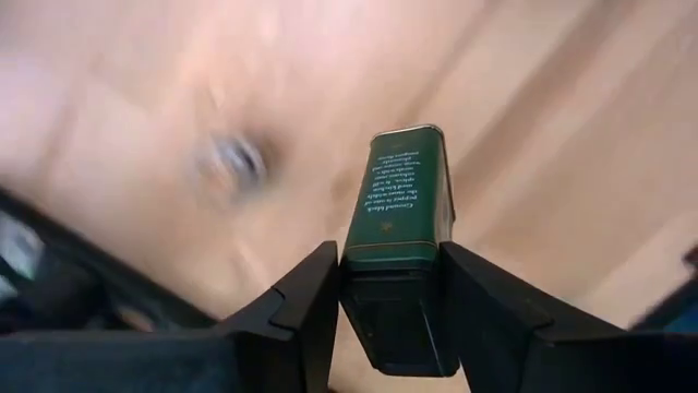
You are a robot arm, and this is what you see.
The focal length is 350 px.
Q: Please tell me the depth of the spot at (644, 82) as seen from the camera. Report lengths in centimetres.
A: Looks like 21 centimetres.
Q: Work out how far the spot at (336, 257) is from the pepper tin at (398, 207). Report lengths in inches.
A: Straight line: 1 inch.
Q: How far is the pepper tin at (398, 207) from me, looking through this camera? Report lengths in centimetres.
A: The camera is 11 centimetres from the pepper tin at (398, 207).
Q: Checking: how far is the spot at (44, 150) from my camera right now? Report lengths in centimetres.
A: 26 centimetres from the camera.
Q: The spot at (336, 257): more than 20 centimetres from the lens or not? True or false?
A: false
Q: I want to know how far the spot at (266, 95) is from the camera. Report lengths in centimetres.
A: Its depth is about 23 centimetres.
